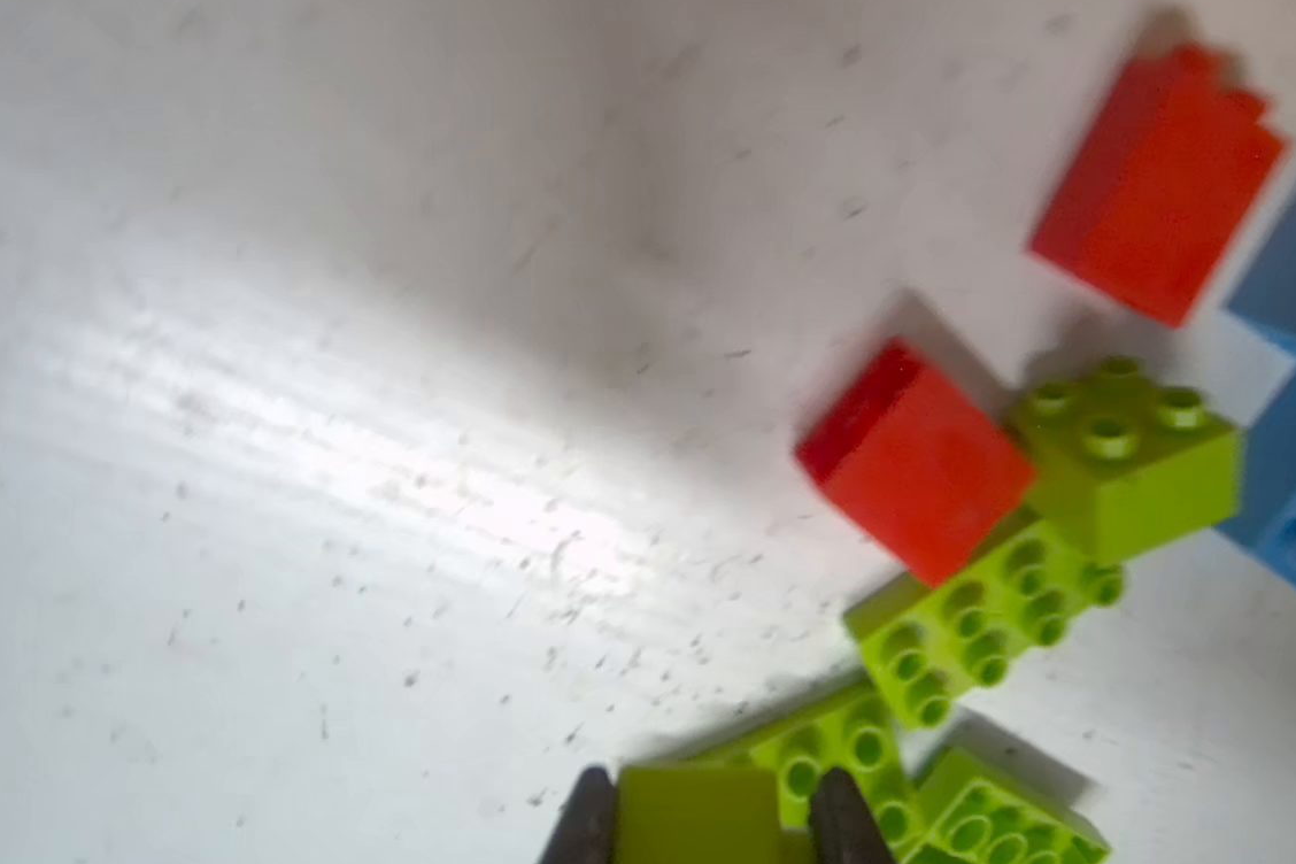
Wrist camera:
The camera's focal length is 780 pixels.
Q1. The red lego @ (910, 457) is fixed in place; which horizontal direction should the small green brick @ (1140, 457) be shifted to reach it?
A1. left

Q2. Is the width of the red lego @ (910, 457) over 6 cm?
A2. no

